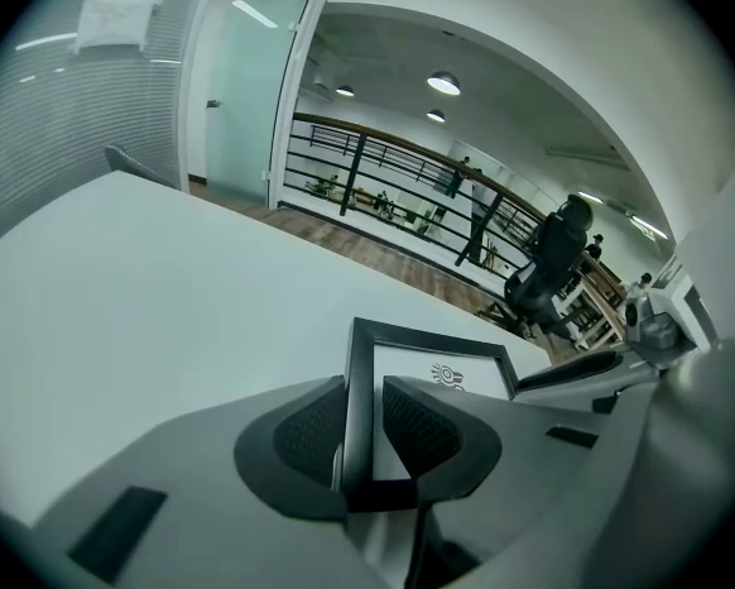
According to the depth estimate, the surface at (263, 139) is 1.50 m from the camera.
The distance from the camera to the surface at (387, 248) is 2.13 m.
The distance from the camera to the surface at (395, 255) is 2.08 m.
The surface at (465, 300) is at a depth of 1.92 m.
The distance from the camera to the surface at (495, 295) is 2.16 m.
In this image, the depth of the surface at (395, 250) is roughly 2.16 m.
